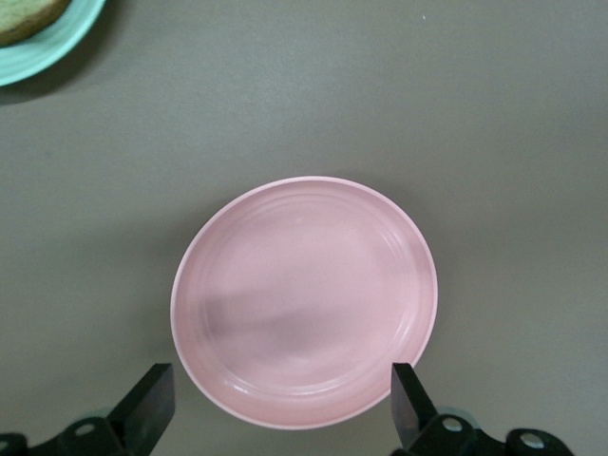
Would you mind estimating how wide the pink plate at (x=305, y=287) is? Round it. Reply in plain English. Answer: The pink plate at (x=305, y=287) is roughly 20 centimeters across.
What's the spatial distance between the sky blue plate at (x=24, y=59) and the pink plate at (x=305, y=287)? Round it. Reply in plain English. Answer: A straight line from the sky blue plate at (x=24, y=59) to the pink plate at (x=305, y=287) would be 23 centimeters long.
